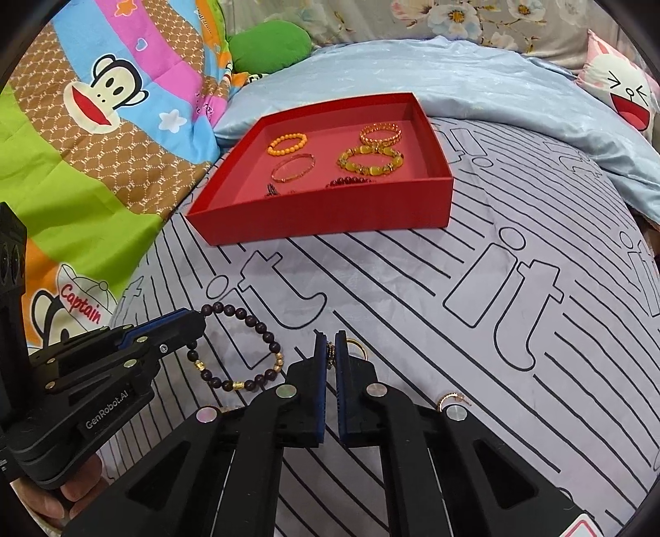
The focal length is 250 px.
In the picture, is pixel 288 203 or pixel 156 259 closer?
pixel 288 203

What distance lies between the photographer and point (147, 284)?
25.5 cm

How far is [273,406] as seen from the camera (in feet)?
0.228

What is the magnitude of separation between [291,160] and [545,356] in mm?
349

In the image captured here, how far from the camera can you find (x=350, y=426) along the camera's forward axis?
66 millimetres

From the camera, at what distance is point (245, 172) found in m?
0.313

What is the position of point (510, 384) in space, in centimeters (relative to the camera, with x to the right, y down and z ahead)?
(11.1, 6.6, 12.0)

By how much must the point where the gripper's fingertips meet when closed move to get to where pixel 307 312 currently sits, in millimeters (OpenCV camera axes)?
(-18, -12, 55)

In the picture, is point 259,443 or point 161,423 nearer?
point 259,443

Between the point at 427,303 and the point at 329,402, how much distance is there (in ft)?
0.300

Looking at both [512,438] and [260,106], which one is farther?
[260,106]

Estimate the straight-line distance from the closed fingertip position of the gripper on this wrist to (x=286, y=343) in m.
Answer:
0.057

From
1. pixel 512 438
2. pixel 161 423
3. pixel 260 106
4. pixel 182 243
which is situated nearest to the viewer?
pixel 512 438

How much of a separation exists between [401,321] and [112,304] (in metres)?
0.393

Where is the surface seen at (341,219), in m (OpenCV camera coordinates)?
(0.008, -0.047, 0.202)

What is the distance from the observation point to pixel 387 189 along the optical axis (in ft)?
0.559

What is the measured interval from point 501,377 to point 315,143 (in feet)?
1.156

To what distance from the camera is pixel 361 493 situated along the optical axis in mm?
109

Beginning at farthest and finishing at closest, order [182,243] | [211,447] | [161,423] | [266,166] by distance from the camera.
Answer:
[266,166], [182,243], [161,423], [211,447]

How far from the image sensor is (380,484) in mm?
110

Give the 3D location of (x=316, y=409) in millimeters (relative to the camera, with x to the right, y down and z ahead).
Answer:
(-5, 41, 73)

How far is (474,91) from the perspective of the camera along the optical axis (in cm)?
29.2

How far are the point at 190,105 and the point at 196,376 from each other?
54.0 cm

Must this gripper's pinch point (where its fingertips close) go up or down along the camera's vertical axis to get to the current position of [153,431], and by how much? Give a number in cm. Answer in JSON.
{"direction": "down", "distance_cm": 9.7}

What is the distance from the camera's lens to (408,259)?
0.188m

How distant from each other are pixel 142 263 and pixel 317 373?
0.323 meters

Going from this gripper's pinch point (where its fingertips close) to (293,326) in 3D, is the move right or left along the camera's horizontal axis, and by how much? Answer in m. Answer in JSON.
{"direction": "left", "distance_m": 0.028}
